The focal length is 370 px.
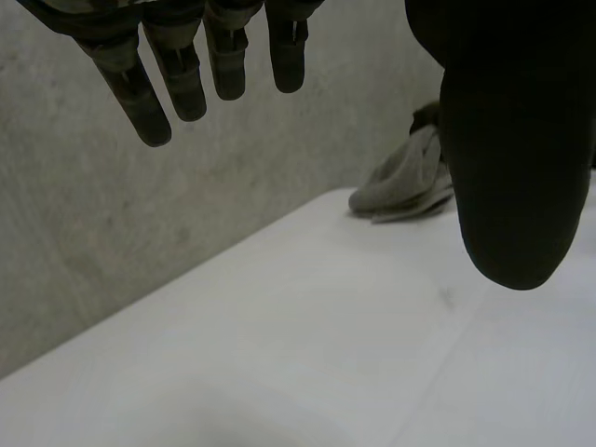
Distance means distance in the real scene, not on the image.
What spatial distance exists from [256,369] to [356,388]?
111mm

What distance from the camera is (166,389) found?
38.3 cm

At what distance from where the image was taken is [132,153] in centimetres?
65.0

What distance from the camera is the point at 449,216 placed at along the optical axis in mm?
587

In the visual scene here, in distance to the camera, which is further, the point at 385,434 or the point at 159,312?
the point at 159,312

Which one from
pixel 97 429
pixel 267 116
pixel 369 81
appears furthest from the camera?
pixel 369 81

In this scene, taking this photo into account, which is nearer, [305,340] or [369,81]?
[305,340]

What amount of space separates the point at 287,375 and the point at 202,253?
0.45m

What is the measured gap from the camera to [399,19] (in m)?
1.23

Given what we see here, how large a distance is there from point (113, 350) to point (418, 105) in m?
1.25

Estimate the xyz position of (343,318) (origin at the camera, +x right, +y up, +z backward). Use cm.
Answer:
(5.0, -10.4, -41.0)

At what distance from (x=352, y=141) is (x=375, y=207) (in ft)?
1.41

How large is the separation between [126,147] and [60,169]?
0.364ft

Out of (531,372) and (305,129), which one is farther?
(305,129)

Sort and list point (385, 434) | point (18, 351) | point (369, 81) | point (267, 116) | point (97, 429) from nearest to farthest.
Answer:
1. point (385, 434)
2. point (97, 429)
3. point (18, 351)
4. point (267, 116)
5. point (369, 81)

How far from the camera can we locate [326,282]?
0.50 meters

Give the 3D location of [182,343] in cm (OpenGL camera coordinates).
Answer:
(-14.9, -14.9, -46.4)

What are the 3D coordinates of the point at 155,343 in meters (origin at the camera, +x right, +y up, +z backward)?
(-0.193, -0.156, -0.488)

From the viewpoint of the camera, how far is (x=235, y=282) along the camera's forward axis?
1.959ft

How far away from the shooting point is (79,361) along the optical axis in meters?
0.51

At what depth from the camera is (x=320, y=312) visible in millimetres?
435

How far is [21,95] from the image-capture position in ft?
1.77

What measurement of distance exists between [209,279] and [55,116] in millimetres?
357
